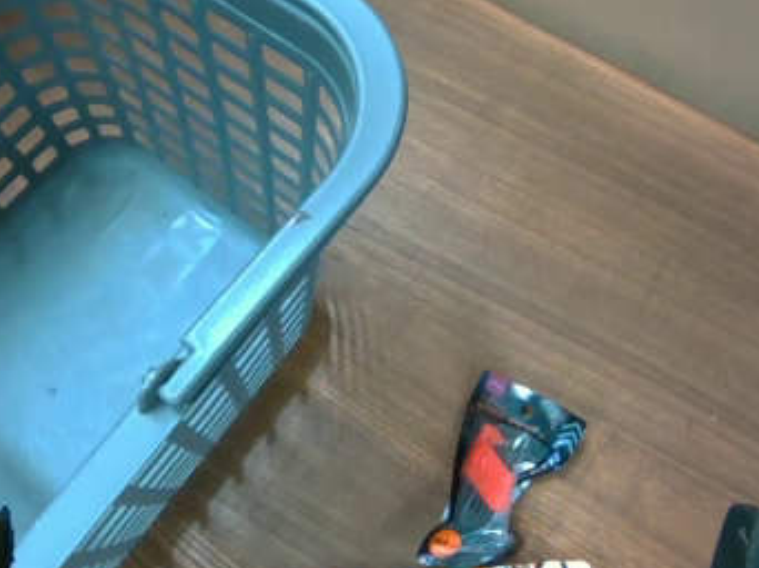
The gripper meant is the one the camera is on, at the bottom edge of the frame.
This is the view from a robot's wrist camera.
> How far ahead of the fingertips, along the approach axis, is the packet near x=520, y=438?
about 33.2 cm
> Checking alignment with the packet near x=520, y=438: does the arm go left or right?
right
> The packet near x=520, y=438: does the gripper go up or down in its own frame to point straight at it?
down
